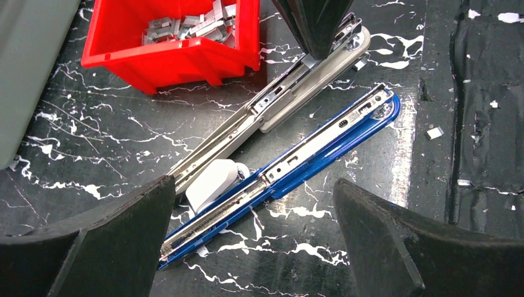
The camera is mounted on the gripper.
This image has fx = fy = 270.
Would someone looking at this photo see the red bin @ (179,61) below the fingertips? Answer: no
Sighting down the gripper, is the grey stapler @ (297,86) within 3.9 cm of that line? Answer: no
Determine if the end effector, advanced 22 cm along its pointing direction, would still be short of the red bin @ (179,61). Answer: no
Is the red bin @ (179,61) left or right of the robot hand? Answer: left
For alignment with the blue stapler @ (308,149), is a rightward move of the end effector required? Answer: yes
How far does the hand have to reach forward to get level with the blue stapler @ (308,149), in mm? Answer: 74 mm
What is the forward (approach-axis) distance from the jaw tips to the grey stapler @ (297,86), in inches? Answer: 5.5 in
